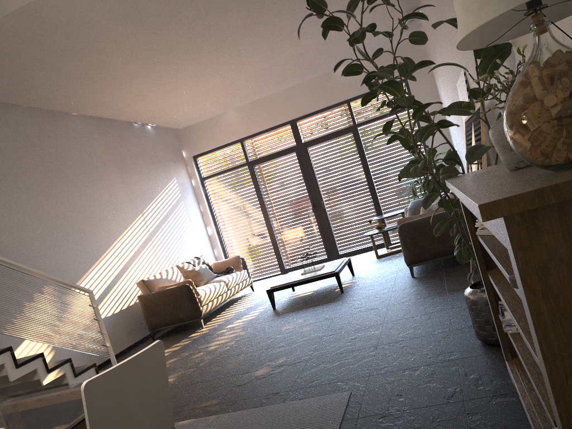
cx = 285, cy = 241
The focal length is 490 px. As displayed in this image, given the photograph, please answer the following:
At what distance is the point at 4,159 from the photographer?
5.90 metres

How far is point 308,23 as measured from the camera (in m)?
6.23

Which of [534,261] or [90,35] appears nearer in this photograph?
[534,261]

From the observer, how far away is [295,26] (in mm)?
6196

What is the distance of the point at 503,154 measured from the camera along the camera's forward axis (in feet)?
5.89

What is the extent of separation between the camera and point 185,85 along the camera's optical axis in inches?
283

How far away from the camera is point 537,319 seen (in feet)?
3.56

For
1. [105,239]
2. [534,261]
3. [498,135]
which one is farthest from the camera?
[105,239]

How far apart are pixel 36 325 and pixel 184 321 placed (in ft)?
9.03

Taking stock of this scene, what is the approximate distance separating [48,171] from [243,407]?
4.61m

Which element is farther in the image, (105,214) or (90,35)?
(105,214)

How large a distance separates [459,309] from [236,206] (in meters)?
6.73

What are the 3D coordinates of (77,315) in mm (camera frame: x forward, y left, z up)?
(5020, 2117, -753)

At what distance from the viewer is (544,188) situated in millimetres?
1009

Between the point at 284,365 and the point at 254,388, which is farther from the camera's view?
the point at 284,365

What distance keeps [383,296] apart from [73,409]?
4.00 metres

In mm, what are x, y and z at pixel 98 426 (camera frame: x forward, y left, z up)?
(1747, 662, -653)

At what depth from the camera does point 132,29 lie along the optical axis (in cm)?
490

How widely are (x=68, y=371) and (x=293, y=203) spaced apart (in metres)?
6.07

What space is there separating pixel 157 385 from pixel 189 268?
21.3 ft

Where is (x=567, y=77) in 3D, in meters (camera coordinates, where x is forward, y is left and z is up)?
(1.11, -0.63, 0.37)

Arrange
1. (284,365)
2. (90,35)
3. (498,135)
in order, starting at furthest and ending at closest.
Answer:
(90,35) > (284,365) > (498,135)

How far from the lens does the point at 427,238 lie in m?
5.99
